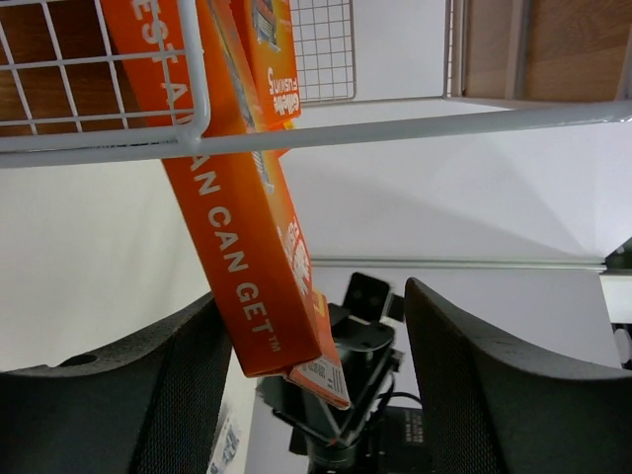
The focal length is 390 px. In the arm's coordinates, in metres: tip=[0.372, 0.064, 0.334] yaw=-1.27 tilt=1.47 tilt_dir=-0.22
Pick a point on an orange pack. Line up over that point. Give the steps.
Orange pack: at (264, 20)
Where the gripper would land: left of the image
Gap right in the image ≈ 0.058 m
Gap up in the image ≈ 0.169 m
Image right, in the arm's axes = (cos(yaw), sin(yaw)) = (cos(-1.27), sin(-1.27)) = (0.296, -0.955)
Image up, in the arm's axes = (-sin(yaw), cos(yaw)) = (0.955, 0.296)
Move = gap right * image right + gap up * image up = 0.058 * (0.296, -0.955) + 0.169 * (0.955, 0.296) = (0.179, -0.005) m
New position = tip + move = (0.372, 0.064) + (0.179, -0.005) = (0.551, 0.059) m
Distance to move = sqrt(0.179^2 + (-0.005)^2) = 0.179 m
Lined up to begin with (within 0.02 m)? 0.179 >= 0.02, so no
